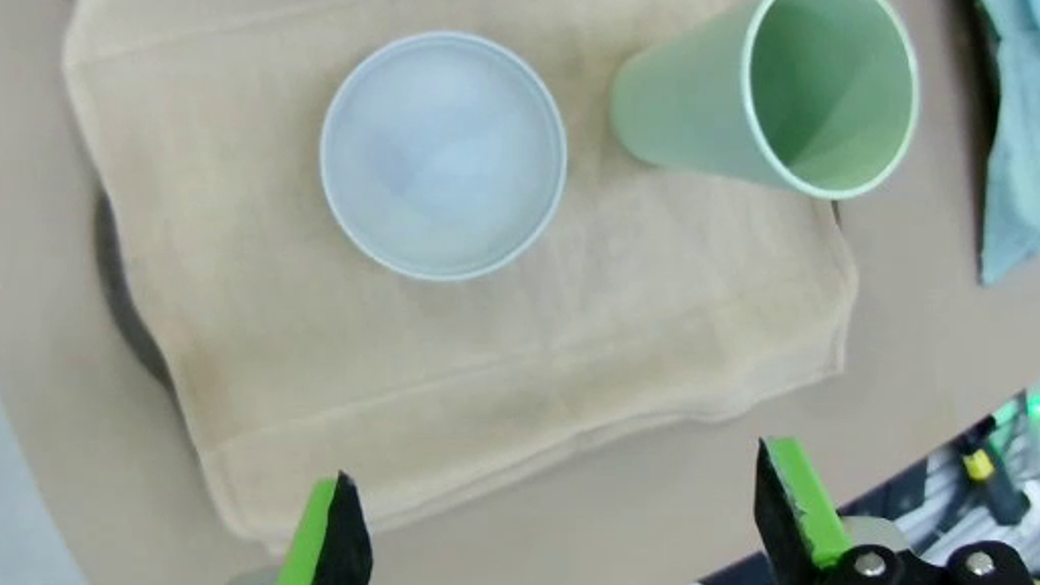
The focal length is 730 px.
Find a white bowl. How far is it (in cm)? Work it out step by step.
Position in the image: (442, 130)
Opposite edges: (443, 31), (443, 280)
Apparent size = 280 - 31 = 249 px
Actual size ≈ 12.5 cm
Distance = focal length × actual size / apparent size = 730 × 12.5 / 249 = 36.6 cm
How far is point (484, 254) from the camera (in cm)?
36.8
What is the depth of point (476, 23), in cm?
38.1
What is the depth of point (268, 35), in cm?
35.0
